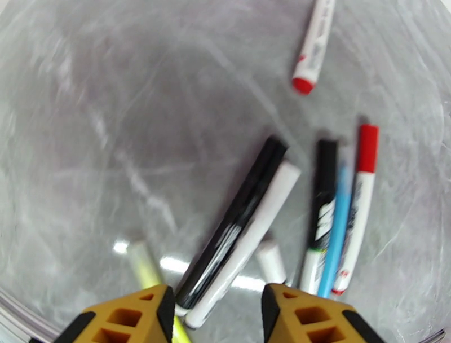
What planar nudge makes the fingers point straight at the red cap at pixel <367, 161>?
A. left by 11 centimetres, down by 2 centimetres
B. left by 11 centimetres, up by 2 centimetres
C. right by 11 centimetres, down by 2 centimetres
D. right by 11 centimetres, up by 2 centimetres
D
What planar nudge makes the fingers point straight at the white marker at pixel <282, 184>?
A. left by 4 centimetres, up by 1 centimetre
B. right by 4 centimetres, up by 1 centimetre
B
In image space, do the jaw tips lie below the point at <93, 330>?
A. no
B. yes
A
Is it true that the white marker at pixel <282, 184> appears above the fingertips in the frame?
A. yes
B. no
A
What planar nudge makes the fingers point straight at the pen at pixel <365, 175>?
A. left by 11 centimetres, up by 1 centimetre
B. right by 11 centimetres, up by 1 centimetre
B
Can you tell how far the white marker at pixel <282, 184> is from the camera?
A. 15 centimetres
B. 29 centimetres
A
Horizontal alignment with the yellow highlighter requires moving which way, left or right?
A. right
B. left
B
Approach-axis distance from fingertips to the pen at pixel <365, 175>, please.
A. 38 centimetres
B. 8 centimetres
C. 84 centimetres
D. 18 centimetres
B
